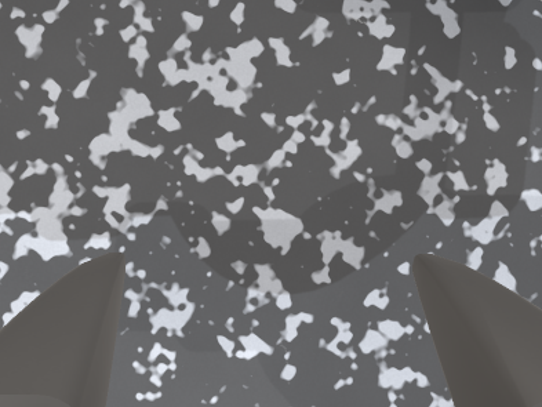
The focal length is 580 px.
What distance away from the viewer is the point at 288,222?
0.626 feet

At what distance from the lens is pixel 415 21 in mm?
197

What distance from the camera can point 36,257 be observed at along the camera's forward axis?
17.7 cm

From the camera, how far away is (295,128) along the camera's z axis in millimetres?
191

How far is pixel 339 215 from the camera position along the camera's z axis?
0.635 ft

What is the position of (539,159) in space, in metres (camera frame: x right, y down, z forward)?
(0.090, -0.015, 0.205)

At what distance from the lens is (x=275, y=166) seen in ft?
0.623

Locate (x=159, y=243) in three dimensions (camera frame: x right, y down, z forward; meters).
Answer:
(-0.036, 0.013, 0.184)

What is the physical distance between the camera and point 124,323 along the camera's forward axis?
0.182 metres

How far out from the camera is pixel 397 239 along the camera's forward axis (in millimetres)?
197

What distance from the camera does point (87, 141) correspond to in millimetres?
180
